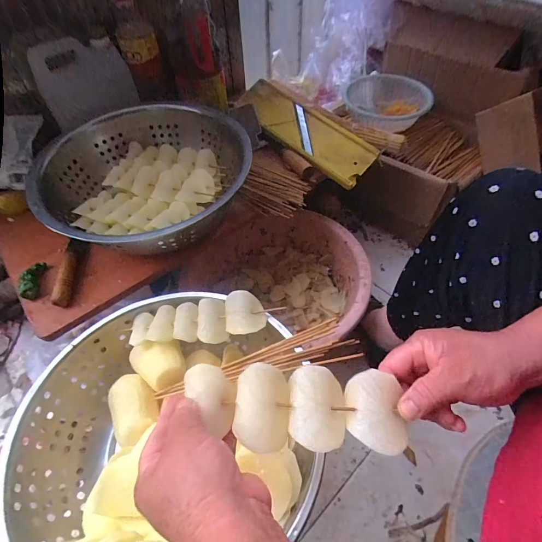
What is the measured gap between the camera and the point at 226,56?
824 mm

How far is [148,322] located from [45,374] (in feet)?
0.425

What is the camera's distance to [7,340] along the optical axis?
31.07 inches

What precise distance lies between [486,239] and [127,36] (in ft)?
2.317

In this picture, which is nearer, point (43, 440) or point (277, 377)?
point (277, 377)

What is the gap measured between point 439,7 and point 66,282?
1112 millimetres

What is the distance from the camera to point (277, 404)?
0.943ft

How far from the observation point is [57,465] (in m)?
0.377

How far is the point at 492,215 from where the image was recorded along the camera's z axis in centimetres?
35.0

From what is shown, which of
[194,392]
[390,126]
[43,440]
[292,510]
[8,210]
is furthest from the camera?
[390,126]

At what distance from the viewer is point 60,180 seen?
58.9cm

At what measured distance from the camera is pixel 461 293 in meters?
0.396

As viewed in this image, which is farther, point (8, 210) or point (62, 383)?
point (8, 210)

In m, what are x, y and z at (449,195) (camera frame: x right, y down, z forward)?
(0.432, -0.183, 0.791)

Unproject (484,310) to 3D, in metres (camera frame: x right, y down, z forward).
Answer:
(0.245, 0.045, 0.374)

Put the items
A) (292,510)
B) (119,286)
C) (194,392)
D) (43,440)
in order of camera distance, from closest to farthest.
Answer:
(194,392), (292,510), (43,440), (119,286)

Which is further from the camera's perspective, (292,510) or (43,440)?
(43,440)

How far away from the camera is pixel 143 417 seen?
39.9cm

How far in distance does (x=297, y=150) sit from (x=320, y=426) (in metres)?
0.585

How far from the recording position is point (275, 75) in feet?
3.325

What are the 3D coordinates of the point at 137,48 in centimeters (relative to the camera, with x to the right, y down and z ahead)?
(-25.9, -43.3, 63.6)

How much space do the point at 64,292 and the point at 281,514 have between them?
0.440m

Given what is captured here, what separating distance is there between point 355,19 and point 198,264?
0.955 metres
